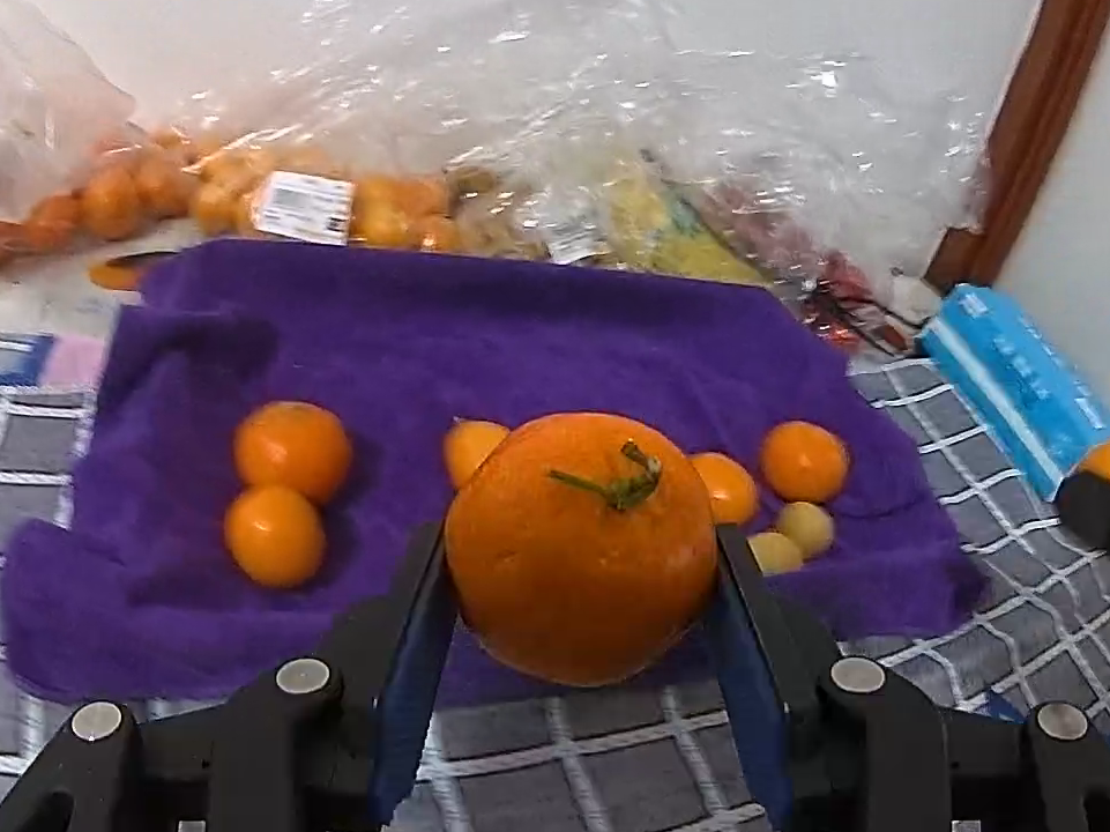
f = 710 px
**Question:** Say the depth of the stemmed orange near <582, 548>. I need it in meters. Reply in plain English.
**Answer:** Looking through the camera, the stemmed orange near <582, 548> is about 0.094 meters away.

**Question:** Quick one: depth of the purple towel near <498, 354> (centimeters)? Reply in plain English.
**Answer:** Seen from the camera, the purple towel near <498, 354> lies at a depth of 35.4 centimeters.

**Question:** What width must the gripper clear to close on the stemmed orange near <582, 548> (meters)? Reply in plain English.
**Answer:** In reality, the stemmed orange near <582, 548> is 0.040 meters wide.

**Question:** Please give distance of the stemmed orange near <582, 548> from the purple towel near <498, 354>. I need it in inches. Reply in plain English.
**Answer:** Taking depth into account, the stemmed orange near <582, 548> and the purple towel near <498, 354> are 10.4 inches apart.

